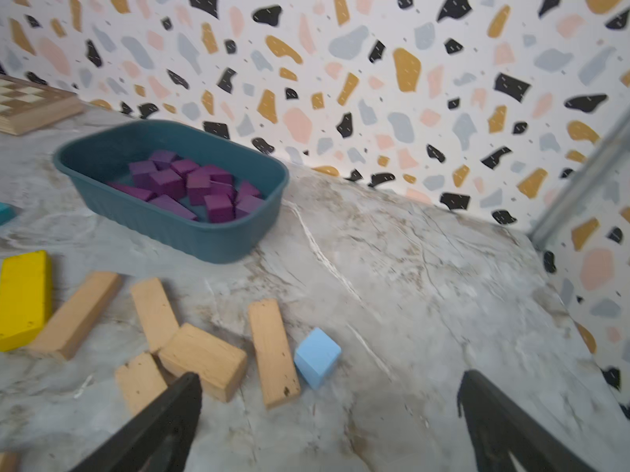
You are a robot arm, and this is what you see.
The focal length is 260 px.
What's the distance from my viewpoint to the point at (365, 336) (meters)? The depth is 0.275 m.
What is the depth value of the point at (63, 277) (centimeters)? About 27.7 cm.
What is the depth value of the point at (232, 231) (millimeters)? Roughly 276 mm from the viewpoint.
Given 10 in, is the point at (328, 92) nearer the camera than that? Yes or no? no
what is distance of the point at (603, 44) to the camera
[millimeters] I'd say 335 mm.
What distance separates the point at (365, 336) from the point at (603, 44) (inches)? Just about 19.2 in.
